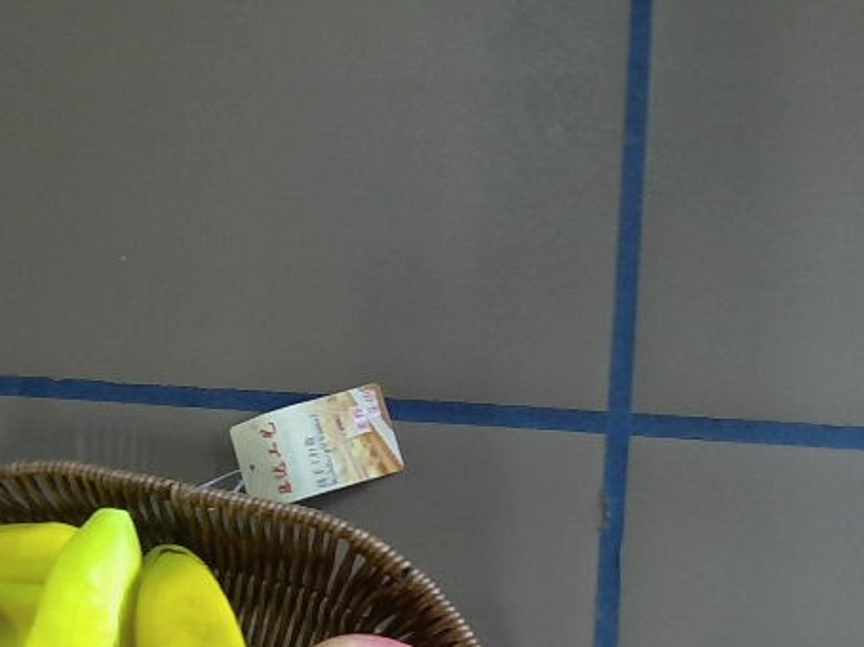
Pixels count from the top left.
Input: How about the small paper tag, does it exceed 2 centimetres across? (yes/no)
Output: Yes.
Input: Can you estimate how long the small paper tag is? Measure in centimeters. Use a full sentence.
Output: Physically, the small paper tag is about 7.1 centimetres in length.
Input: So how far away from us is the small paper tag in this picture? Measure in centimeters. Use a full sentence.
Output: The small paper tag has a depth from the camera of 39.8 centimetres.
